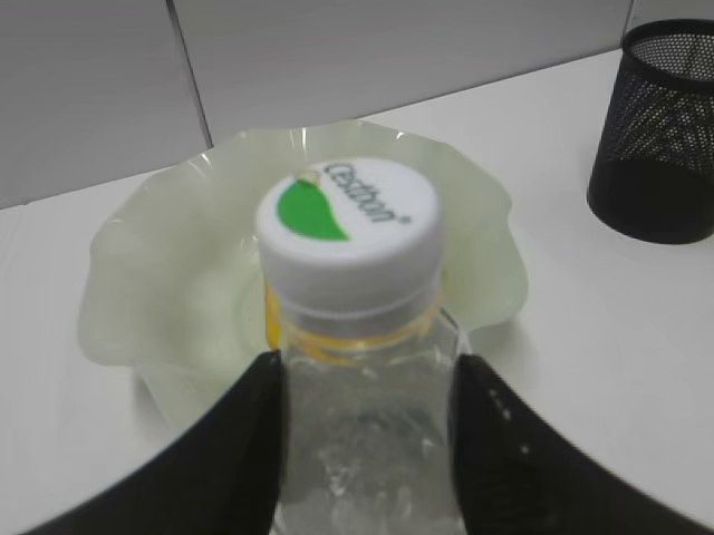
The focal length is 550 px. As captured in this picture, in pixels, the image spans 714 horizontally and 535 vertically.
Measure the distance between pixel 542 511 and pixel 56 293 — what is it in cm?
33.2

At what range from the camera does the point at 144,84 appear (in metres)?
0.380

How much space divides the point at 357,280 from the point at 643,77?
0.847 feet

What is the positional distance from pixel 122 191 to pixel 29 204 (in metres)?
0.066

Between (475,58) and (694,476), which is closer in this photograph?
(694,476)

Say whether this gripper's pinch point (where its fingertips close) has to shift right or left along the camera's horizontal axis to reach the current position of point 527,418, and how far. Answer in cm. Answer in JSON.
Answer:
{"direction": "right", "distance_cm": 2.5}

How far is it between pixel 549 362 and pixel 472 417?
0.187m

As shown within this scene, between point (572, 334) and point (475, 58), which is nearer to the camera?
point (572, 334)

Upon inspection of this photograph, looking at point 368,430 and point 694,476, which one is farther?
point 694,476

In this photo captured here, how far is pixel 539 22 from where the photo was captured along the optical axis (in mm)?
471

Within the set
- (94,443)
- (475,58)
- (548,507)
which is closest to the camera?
(548,507)

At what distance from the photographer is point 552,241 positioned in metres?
0.331

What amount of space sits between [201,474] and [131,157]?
0.377 meters

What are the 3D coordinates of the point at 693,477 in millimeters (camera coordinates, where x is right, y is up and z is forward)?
(136, -93, 223)

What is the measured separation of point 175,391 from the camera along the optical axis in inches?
8.69

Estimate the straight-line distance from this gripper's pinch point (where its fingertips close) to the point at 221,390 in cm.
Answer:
15.0

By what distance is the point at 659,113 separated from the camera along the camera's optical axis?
278 millimetres

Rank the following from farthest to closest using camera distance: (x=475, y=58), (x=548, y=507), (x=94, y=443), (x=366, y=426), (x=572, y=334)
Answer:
(x=475, y=58), (x=572, y=334), (x=94, y=443), (x=366, y=426), (x=548, y=507)

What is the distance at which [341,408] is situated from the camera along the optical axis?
10.4cm

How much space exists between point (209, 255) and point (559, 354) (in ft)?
0.653

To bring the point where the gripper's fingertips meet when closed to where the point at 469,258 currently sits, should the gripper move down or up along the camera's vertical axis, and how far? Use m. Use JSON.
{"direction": "up", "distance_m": 0.027}

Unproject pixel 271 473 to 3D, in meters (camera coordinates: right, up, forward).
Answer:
(-0.015, -0.041, 0.100)

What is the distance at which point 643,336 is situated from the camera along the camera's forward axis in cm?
27.6

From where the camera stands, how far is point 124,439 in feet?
0.838

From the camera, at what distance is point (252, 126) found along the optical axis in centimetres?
43.1

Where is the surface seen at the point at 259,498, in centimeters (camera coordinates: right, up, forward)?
(-1.6, -4.2, 9.2)

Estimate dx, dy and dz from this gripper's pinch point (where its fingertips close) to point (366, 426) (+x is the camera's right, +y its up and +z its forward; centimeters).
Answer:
(0.0, -0.2, -1.5)
